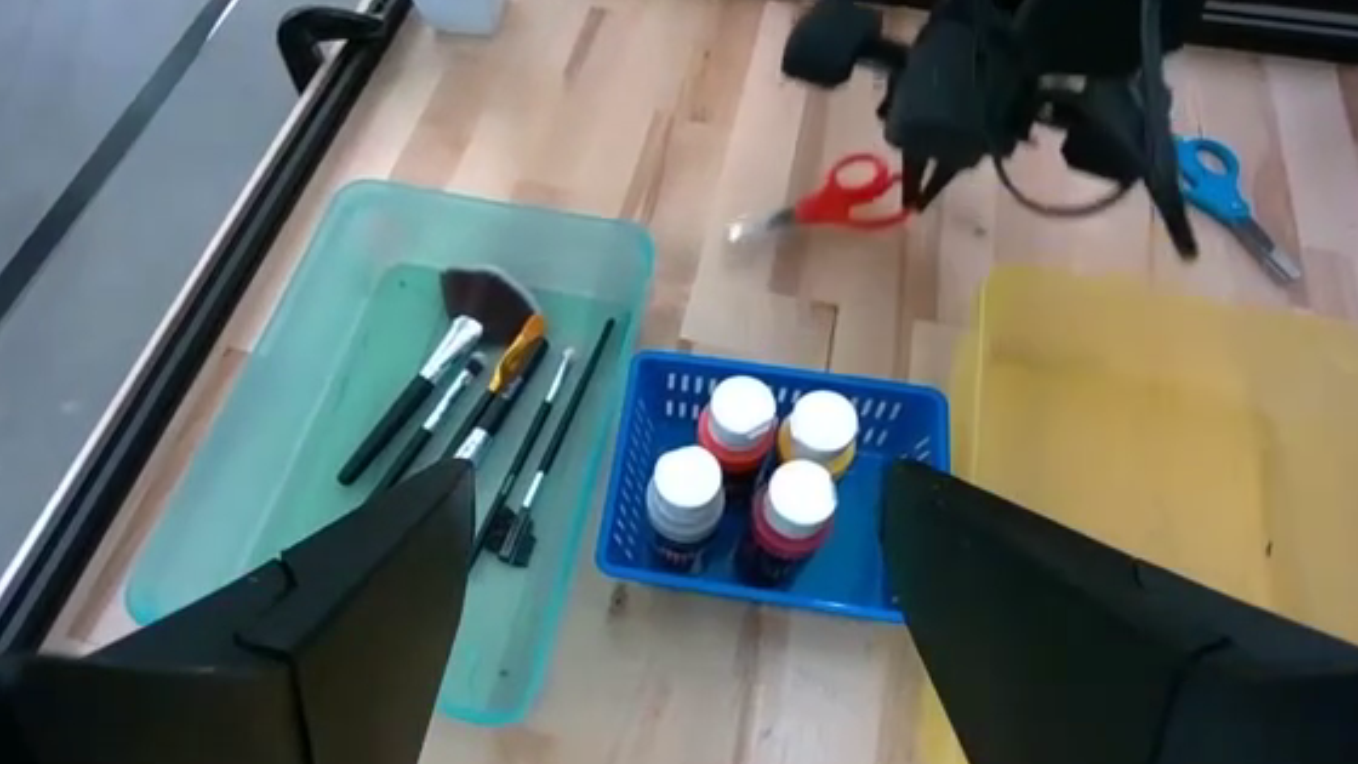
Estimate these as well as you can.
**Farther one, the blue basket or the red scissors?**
red scissors

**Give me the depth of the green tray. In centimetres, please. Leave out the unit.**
47.7

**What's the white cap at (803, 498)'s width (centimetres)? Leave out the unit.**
2.6

